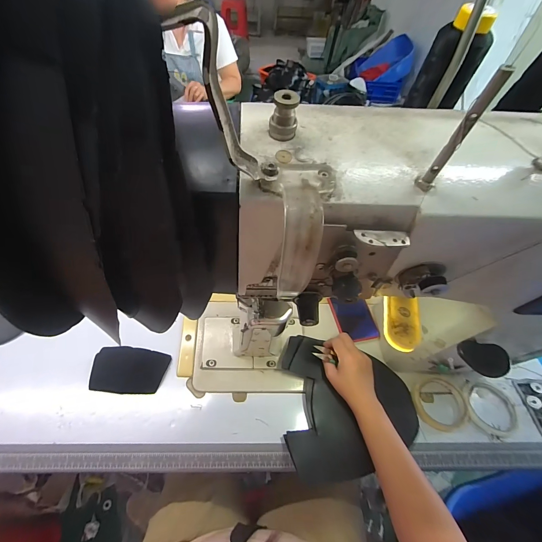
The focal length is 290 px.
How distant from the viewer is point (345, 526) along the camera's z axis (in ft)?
1.659

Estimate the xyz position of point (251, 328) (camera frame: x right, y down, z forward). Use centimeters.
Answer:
(-3.0, 8.4, 41.9)

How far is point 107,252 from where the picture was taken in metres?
0.122

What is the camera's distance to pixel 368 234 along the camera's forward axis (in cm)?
20.1

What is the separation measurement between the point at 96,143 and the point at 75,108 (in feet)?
0.039

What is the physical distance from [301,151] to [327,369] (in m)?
0.411

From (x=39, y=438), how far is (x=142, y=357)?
0.191 m

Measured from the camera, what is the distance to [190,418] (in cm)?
48.2

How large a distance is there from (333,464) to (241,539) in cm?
16.8

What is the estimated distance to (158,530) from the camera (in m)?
0.498

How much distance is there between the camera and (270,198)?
190 mm

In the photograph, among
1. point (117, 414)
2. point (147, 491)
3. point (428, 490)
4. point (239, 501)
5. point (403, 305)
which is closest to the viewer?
point (403, 305)

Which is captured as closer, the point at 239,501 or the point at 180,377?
the point at 180,377

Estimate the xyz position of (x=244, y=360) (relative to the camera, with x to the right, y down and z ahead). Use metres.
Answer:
(-0.052, 0.170, 0.540)

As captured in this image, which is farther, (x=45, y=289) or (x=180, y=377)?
(x=180, y=377)

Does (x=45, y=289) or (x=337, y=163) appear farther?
(x=337, y=163)

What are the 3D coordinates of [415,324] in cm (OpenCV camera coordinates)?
(14.5, 5.5, 30.4)

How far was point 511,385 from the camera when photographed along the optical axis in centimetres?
58.4

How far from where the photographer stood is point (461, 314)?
0.400m

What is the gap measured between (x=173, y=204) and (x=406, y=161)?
0.529 ft

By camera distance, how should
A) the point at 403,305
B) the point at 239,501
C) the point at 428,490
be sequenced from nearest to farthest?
the point at 403,305 < the point at 428,490 < the point at 239,501

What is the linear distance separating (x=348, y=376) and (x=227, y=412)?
8.53 inches

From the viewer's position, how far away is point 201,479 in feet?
1.895
